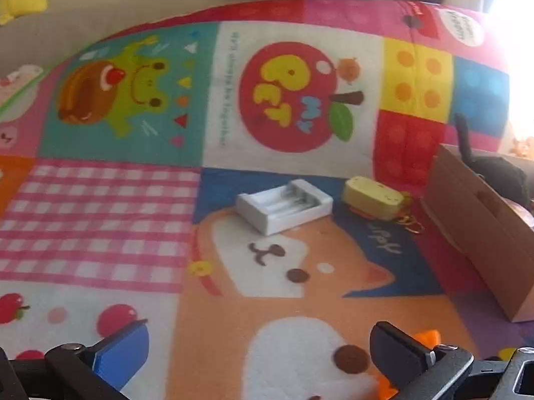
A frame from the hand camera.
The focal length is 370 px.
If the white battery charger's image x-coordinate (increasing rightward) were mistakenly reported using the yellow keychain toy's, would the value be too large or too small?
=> too large
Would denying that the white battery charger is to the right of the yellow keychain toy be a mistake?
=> no
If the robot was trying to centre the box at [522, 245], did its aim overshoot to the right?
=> no
